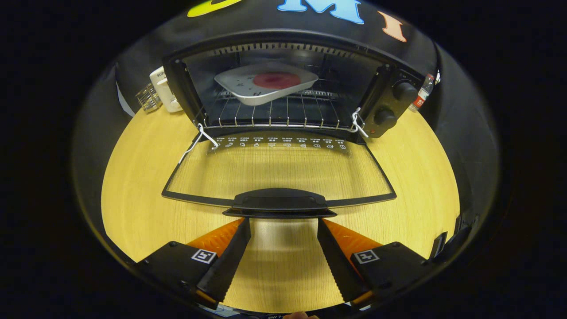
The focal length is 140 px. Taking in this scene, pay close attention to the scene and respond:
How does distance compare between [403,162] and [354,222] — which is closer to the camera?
[354,222]

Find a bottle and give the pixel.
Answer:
(423, 93)

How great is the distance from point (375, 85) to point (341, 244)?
210mm

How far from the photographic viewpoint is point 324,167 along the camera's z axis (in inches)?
8.22

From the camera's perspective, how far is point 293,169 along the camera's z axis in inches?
7.92

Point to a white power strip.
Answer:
(165, 89)

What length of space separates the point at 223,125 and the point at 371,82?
221 mm

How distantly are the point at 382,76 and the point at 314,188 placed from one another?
0.658ft

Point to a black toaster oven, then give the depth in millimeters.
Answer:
(390, 95), 139 millimeters

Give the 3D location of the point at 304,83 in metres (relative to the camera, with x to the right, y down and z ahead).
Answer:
(0.027, -0.146, 0.200)

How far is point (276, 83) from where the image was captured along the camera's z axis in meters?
0.195

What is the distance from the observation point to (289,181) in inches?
7.49

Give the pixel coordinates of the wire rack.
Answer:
(275, 115)

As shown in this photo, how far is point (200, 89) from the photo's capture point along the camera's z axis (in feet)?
0.501

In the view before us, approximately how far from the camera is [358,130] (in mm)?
188

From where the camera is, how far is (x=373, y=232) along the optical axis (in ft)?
0.491

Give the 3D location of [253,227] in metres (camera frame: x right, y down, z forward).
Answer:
(-0.041, 0.092, 0.151)

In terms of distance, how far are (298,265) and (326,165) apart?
0.168 metres

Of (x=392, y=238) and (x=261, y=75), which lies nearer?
(x=392, y=238)

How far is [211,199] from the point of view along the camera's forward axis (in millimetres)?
149

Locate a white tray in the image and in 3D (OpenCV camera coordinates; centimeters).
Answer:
(265,86), at (-3.3, -13.1, 18.7)
